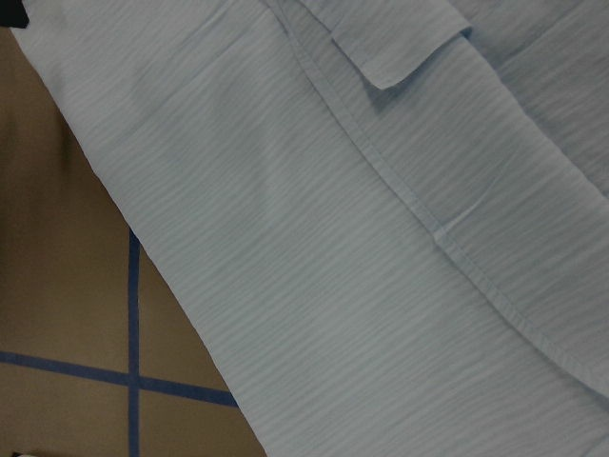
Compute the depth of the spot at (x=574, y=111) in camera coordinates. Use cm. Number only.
23.1

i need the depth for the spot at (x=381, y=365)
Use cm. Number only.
26.4

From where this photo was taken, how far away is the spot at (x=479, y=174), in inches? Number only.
9.7

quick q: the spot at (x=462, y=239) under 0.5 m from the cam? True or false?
True

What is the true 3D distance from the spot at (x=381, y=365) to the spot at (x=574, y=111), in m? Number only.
0.176

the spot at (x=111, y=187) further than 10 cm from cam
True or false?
True

